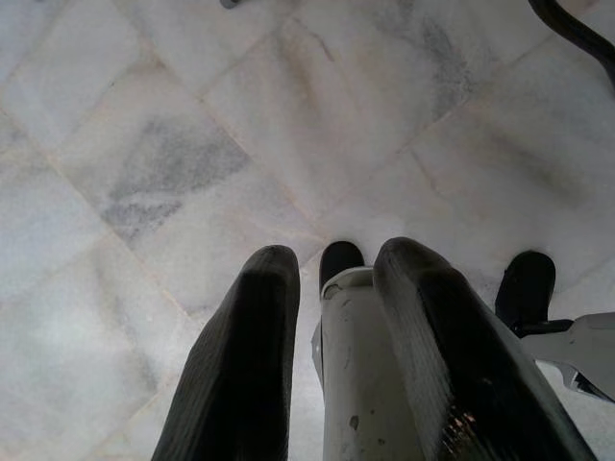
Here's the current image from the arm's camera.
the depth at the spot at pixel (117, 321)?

663 millimetres

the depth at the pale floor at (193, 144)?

650 millimetres

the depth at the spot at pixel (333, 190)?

637 millimetres

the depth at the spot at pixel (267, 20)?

644 millimetres

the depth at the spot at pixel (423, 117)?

628 millimetres

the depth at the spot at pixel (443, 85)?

626 millimetres

